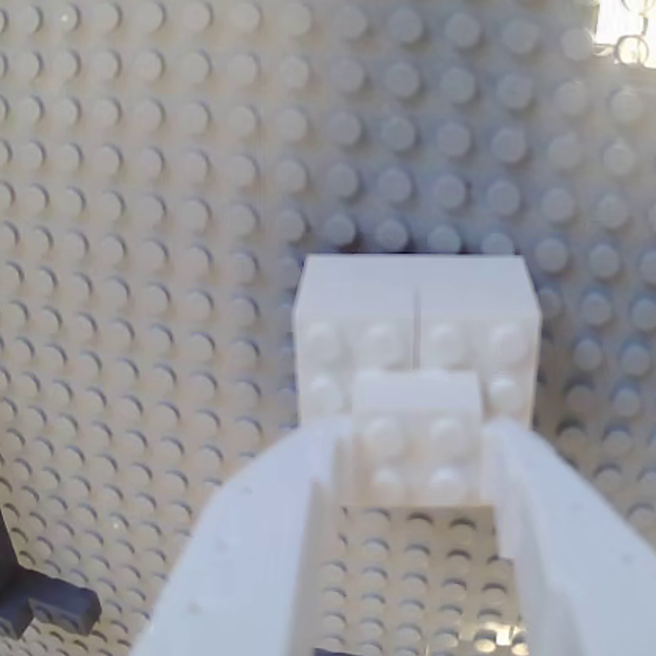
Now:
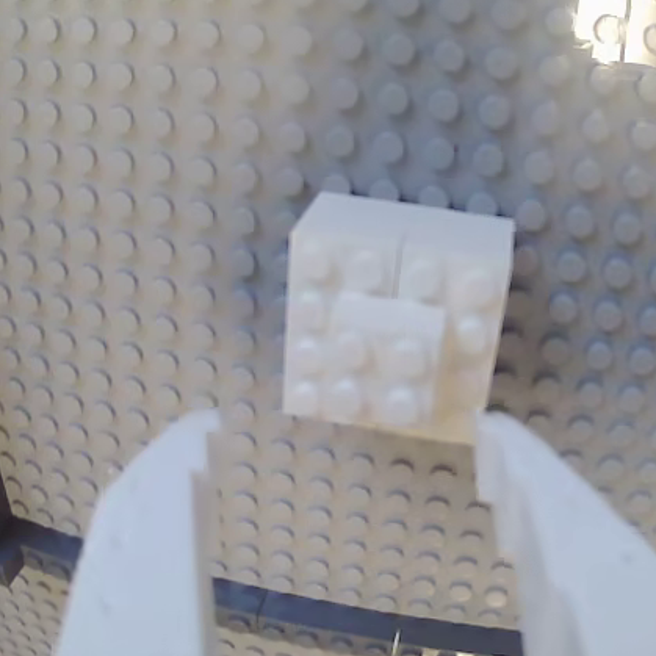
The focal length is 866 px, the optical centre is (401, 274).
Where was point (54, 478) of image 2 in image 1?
[59, 530]
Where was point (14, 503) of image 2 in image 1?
[20, 554]
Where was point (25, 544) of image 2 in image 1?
[33, 596]
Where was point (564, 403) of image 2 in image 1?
[590, 451]
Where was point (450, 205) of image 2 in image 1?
[463, 248]
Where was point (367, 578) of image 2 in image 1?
[386, 631]
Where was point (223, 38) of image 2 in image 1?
[213, 71]
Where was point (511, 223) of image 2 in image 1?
[527, 263]
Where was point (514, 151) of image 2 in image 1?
[532, 186]
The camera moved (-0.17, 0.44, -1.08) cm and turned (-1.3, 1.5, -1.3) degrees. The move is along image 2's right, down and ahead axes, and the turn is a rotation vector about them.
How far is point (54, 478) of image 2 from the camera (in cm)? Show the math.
In image 1: (59, 530)
Lens distortion: too large to triangulate
Depth by eye ≈ 18.8 cm
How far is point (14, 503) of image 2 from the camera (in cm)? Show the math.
In image 1: (20, 554)
Lens distortion: too large to triangulate
Depth by eye ≈ 19.7 cm
